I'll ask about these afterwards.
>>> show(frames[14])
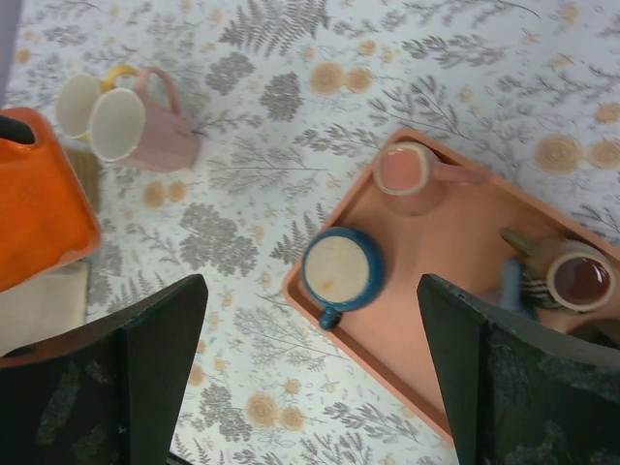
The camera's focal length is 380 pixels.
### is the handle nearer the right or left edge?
Left.

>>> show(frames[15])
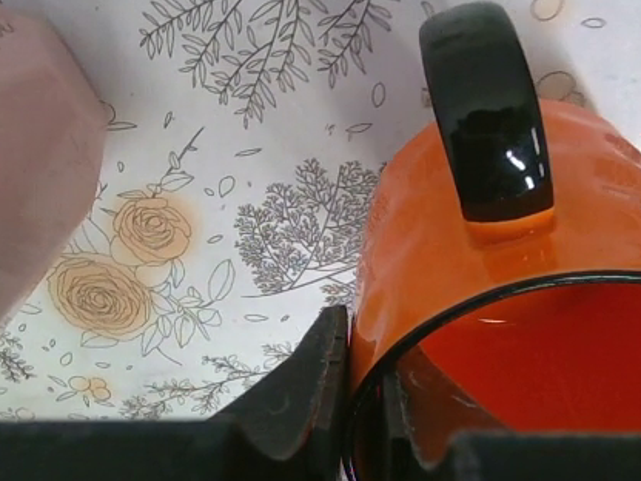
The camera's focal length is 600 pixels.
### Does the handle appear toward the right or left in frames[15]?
Right.

